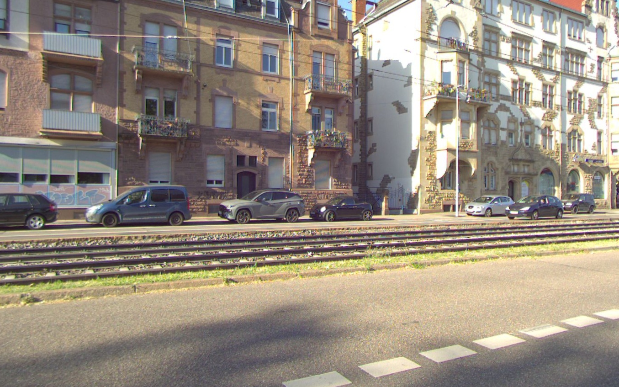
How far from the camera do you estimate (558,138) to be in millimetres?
42139

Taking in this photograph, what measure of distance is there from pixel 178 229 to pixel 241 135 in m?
11.9

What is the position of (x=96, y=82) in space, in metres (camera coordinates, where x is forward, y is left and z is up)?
(23.37, 10.94, 5.48)

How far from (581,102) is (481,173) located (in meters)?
13.8

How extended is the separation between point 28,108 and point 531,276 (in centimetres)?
2321

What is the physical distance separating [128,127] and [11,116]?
513 centimetres

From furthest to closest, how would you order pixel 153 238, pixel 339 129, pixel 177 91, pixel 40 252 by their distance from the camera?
1. pixel 339 129
2. pixel 177 91
3. pixel 153 238
4. pixel 40 252

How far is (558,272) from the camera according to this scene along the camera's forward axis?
7827 mm

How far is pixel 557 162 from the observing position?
42.0 m

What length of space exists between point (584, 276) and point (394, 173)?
2858cm

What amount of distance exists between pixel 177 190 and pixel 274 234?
779cm

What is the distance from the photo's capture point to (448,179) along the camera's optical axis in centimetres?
3541

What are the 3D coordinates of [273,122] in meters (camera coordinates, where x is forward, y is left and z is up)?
(28.34, 2.27, 4.30)

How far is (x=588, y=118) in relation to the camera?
44.4 metres

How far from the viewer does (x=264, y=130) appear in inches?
1094

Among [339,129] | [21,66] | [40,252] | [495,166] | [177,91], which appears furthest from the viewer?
[495,166]

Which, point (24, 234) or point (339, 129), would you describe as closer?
point (24, 234)

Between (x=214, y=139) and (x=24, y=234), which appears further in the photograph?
(x=214, y=139)

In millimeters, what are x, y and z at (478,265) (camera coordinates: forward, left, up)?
(8412, -3198, -1299)

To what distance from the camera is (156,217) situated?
20271mm

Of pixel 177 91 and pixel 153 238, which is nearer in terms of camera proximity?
pixel 153 238

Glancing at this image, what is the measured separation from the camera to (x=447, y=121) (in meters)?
34.0

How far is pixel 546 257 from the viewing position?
9359 mm
